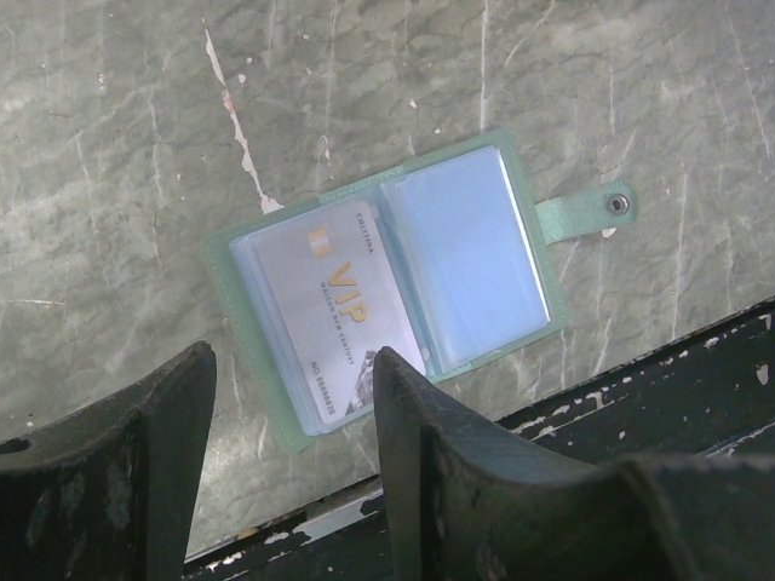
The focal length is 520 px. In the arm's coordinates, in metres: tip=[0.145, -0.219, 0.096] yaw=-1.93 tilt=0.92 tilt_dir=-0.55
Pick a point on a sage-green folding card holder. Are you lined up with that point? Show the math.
Sage-green folding card holder: at (438, 230)
Going straight down, the gripper lands at: (252, 334)
Error right in the picture ≈ 0.084 m
Error up in the picture ≈ 0.049 m
Picture right, in the arm's axes = (cos(yaw), sin(yaw)) = (cos(-1.93), sin(-1.93)) = (-0.352, -0.936)
Picture up, in the arm's axes = (-sin(yaw), cos(yaw)) = (0.936, -0.352)
Move = error right × picture right + error up × picture up = 0.084 × (-0.352, -0.936) + 0.049 × (0.936, -0.352) = (0.016, -0.096) m
Target = tip + move = (0.145, -0.219) + (0.016, -0.096) = (0.161, -0.315) m
Distance to move = √(0.016² + (-0.096)²) = 0.097 m
Lined up (within 0.02 m)? 0.097 ≥ 0.02, so no
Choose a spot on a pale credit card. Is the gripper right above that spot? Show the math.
Pale credit card: at (321, 251)
Going straight down, the gripper lands at: (252, 334)
Error right in the picture ≈ 0.028 m
Error up in the picture ≈ 0.037 m
Picture right, in the arm's axes = (cos(yaw), sin(yaw)) = (cos(-1.93), sin(-1.93)) = (-0.352, -0.936)
Picture up, in the arm's axes = (-sin(yaw), cos(yaw)) = (0.936, -0.352)
Move = error right × picture right + error up × picture up = 0.028 × (-0.352, -0.936) + 0.037 × (0.936, -0.352) = (0.025, -0.039) m
Target = tip + move = (0.145, -0.219) + (0.025, -0.039) = (0.170, -0.258) m
Distance to move = √(0.025² + (-0.039)²) = 0.046 m
Lined up (within 0.02 m)? 0.046 ≥ 0.02, so no
